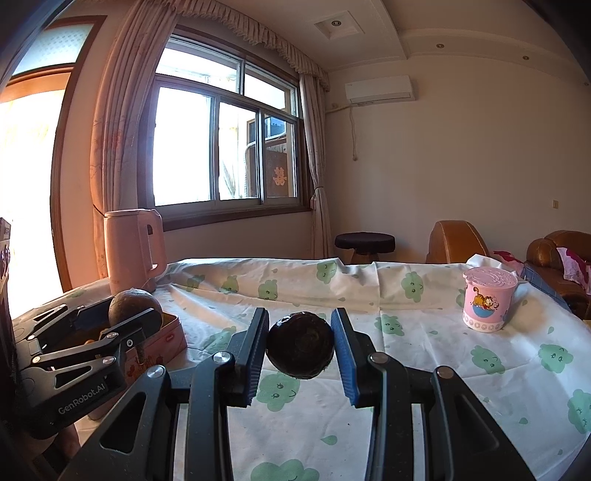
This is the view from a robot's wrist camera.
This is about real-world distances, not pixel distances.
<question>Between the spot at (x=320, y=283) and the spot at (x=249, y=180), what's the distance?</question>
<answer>approx. 1.69 m</answer>
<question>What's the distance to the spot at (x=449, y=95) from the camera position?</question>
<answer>approx. 1.59 m</answer>
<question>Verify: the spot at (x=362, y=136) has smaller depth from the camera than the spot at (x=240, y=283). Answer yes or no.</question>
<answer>no</answer>
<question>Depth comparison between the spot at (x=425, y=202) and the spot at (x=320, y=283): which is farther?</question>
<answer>the spot at (x=425, y=202)</answer>
